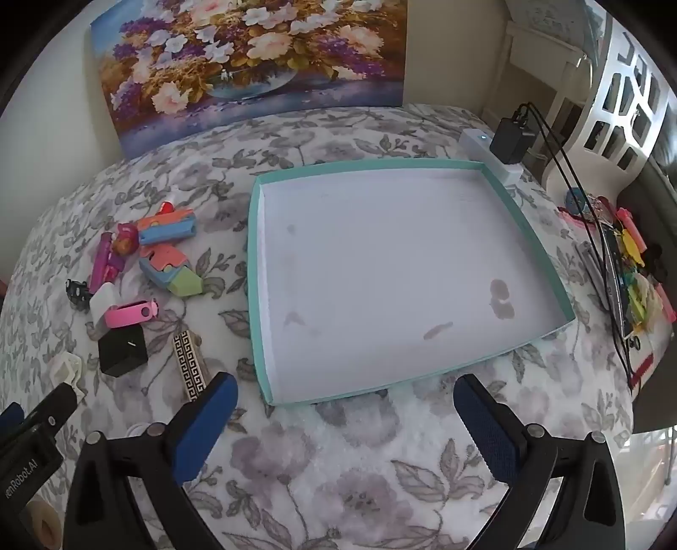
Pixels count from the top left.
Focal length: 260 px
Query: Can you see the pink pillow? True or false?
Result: False
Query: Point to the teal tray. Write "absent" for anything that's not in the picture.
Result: column 254, row 271
